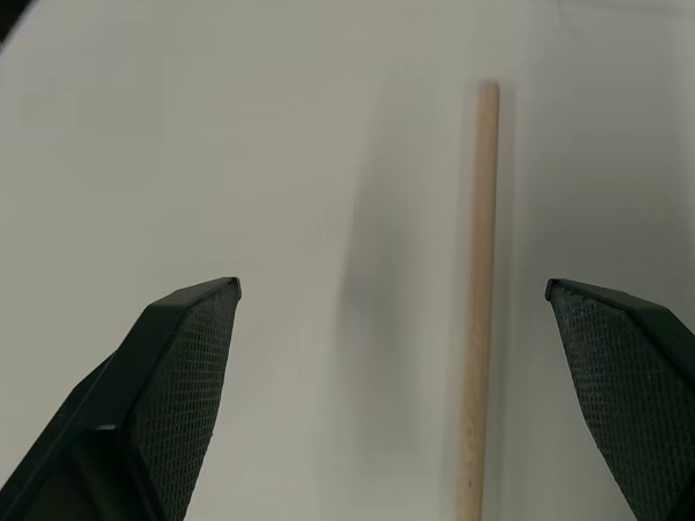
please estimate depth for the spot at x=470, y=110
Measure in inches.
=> That's 7.0 inches.
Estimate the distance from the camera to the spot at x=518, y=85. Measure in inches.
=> It's 7.0 inches away.
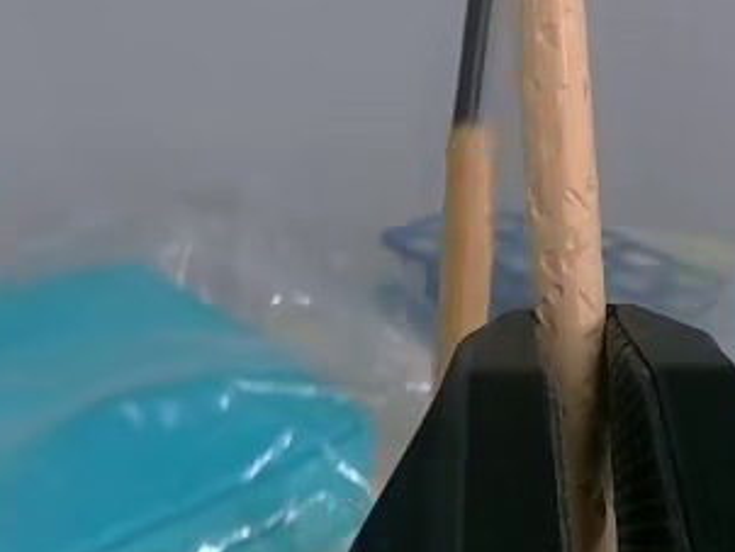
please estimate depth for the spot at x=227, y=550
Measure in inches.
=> That's 12.1 inches.
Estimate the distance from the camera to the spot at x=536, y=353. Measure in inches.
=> It's 3.1 inches away.
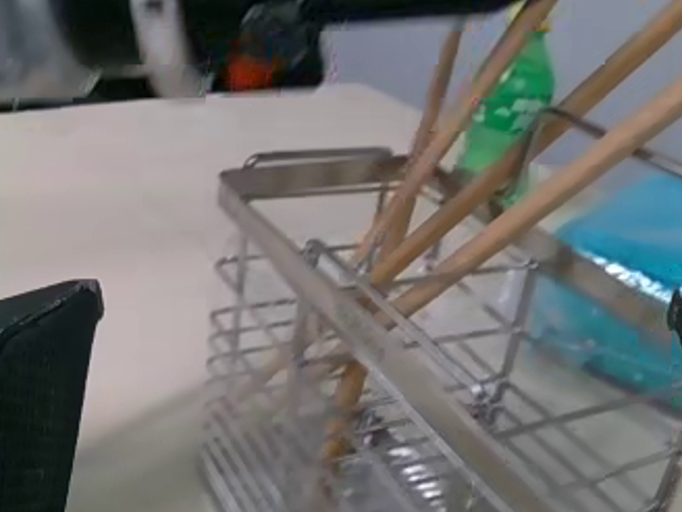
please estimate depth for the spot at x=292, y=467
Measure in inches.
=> That's 11.0 inches.
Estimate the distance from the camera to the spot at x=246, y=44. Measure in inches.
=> It's 9.0 inches away.
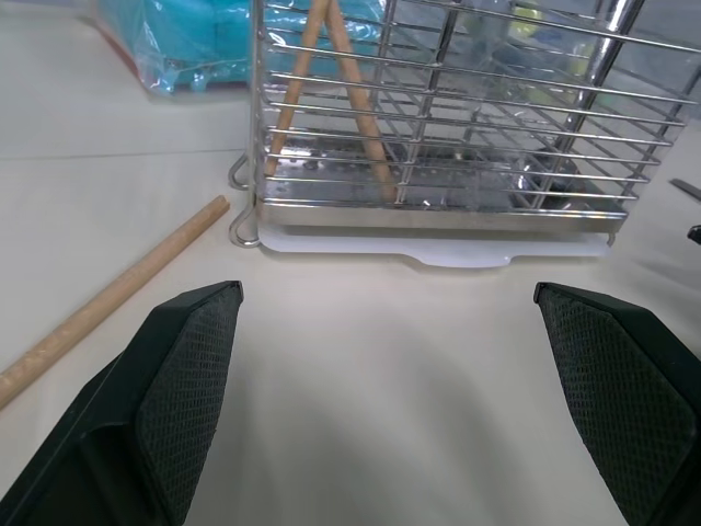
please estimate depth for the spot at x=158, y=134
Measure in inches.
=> That's 11.0 inches.
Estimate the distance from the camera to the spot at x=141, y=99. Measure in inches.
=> It's 12.5 inches away.
